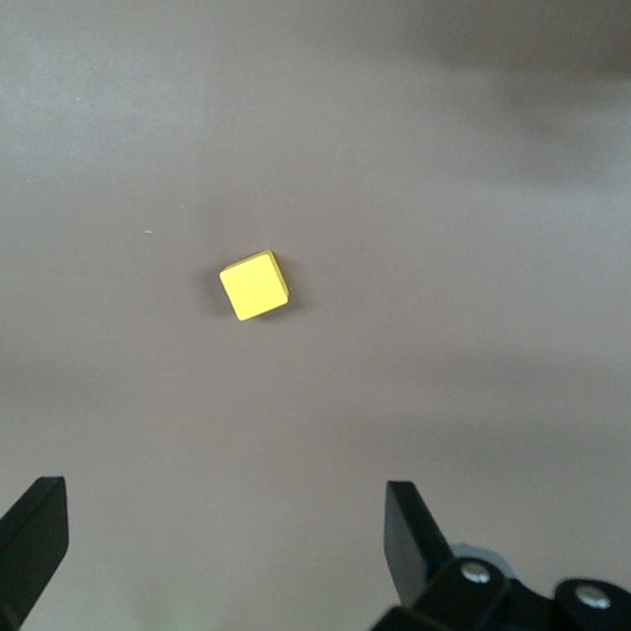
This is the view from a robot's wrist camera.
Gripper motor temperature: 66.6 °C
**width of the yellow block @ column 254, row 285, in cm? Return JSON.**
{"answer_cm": 5.4}

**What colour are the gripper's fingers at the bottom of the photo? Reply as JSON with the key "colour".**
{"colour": "black"}

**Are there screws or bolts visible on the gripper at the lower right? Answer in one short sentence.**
Yes, there are silvery screws visible on it.

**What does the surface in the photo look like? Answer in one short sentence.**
It is a plain, smooth grey surface.

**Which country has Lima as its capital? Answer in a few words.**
Peru

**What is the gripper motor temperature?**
66.6 °C

